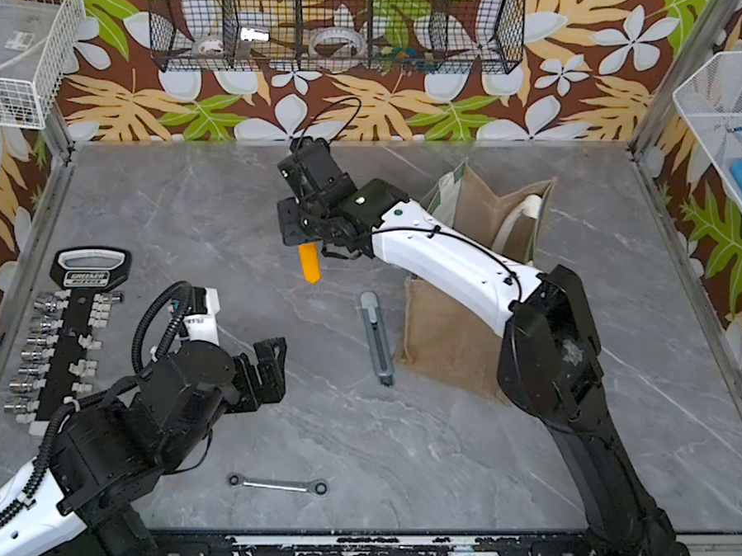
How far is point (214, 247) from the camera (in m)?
1.071
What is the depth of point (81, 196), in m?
1.148
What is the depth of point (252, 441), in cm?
86.3
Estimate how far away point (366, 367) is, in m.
0.932
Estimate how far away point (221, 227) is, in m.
1.098
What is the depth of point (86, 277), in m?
1.014
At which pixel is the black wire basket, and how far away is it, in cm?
(383, 6), 98.2 cm
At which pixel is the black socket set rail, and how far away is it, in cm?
(55, 355), 93.3 cm
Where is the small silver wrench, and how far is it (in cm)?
(316, 487), 82.1 cm
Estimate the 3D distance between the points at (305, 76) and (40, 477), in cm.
82.6
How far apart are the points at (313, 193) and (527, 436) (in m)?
0.484
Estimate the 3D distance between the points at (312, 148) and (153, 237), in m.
0.483
